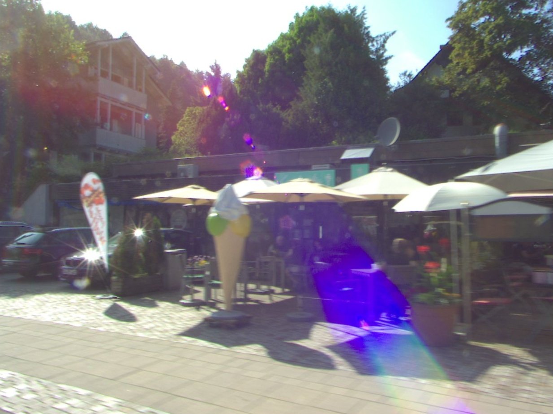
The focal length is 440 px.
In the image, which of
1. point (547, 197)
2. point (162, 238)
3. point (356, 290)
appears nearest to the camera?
point (356, 290)

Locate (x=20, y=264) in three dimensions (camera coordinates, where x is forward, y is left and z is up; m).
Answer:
(11.96, 6.71, -1.48)

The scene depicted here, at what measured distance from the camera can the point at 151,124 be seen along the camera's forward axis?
35.4m

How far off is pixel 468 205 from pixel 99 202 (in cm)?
749

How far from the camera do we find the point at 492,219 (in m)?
5.39

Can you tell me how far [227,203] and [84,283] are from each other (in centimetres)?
684

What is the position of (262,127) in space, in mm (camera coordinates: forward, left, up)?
(30390, 955, 5248)

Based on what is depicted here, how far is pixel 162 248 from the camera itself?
1036cm

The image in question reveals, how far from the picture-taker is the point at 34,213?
19.3 meters

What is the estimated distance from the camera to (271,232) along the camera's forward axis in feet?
47.3

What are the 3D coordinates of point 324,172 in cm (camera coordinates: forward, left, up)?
(1283, -141, 97)

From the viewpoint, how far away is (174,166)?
20022 mm

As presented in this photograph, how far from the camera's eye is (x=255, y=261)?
1108 cm

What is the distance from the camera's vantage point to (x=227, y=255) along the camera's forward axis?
6.63 metres

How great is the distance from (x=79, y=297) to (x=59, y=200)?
10.7 m

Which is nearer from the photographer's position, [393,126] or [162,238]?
[162,238]

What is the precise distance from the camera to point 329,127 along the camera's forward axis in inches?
1134

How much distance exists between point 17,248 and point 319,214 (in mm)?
10471

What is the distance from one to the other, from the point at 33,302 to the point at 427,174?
9.40 metres

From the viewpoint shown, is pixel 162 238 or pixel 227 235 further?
pixel 162 238

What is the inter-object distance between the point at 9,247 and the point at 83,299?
4872mm

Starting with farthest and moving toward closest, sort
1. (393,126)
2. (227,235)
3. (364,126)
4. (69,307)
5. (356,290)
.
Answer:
(364,126), (393,126), (69,307), (356,290), (227,235)
